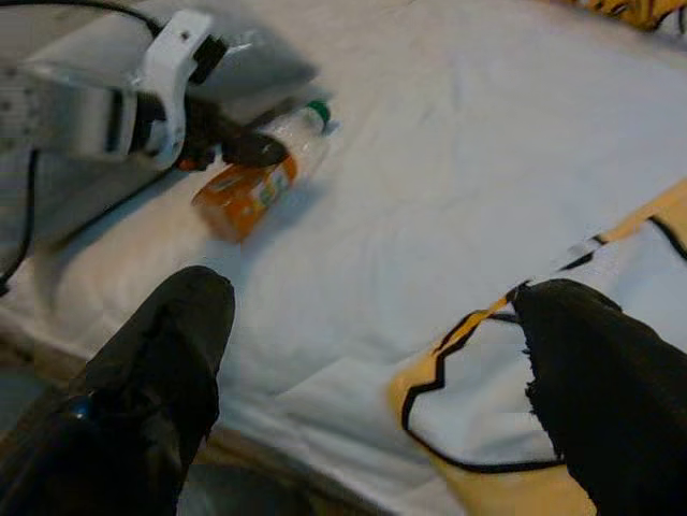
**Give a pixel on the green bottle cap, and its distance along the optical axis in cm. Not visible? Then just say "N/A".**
(317, 110), 46 centimeters

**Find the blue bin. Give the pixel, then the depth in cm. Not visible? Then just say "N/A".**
N/A

